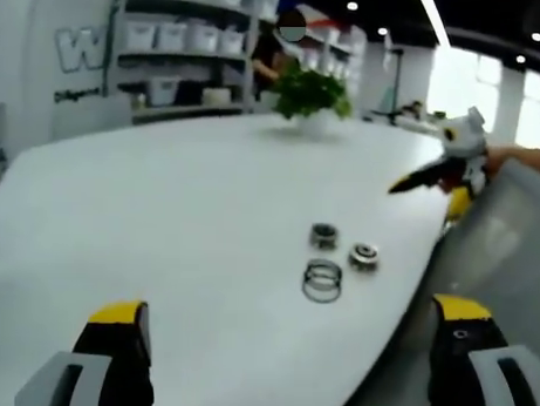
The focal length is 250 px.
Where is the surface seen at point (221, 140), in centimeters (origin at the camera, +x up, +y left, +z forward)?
(21.5, 16.8, 83.2)

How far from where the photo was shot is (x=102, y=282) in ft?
0.759

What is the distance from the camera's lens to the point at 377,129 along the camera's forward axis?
1.428m

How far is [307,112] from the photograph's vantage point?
2.965ft

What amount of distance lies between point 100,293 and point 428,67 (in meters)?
5.666

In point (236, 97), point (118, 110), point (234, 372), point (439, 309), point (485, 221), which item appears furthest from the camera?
point (236, 97)

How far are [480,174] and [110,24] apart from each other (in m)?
2.847

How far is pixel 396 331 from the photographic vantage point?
8.61 inches

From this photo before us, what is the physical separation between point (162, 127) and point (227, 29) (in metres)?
2.207

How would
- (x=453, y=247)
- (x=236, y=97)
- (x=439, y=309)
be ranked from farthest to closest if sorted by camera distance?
1. (x=236, y=97)
2. (x=453, y=247)
3. (x=439, y=309)

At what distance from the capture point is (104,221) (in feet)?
1.102

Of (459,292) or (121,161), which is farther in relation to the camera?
(121,161)

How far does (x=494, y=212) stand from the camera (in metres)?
0.252

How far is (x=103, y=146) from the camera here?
2.304 ft

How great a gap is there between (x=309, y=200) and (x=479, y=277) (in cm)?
32.4

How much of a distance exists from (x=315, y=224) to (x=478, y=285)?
0.238 m

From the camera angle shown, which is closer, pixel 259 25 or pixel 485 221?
pixel 485 221

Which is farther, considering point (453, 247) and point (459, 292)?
point (453, 247)

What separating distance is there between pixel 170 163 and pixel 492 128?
5316mm

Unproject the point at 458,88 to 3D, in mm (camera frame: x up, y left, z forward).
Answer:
(2189, -3686, 3446)

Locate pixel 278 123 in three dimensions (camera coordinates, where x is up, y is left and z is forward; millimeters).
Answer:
(398, -39, 1210)

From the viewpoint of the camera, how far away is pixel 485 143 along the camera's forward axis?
0.884 ft

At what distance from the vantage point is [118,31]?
138.5 centimetres
